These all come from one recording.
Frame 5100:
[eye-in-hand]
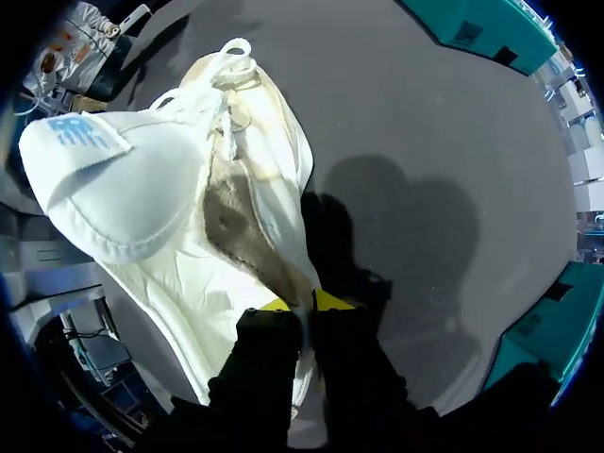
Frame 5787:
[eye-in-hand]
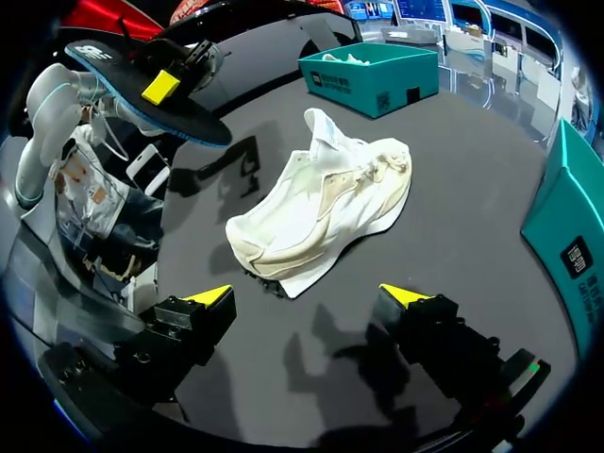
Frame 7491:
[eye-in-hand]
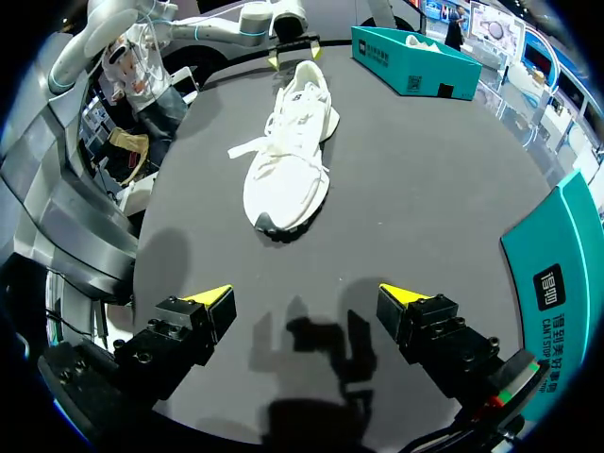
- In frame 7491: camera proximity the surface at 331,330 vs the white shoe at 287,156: The surface at 331,330
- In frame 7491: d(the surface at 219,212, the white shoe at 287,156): 5.5 inches
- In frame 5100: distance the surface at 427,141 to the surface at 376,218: 3.5 inches
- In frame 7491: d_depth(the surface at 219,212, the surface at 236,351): 4.0 inches
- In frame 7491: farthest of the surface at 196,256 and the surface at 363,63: The surface at 363,63
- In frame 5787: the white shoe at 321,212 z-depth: 7.6 inches
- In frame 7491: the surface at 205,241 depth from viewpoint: 10.5 inches
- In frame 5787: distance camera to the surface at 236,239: 6.9 inches
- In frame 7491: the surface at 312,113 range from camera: 9.8 inches
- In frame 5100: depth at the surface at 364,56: 6.3 inches
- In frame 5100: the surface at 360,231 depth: 6.2 inches
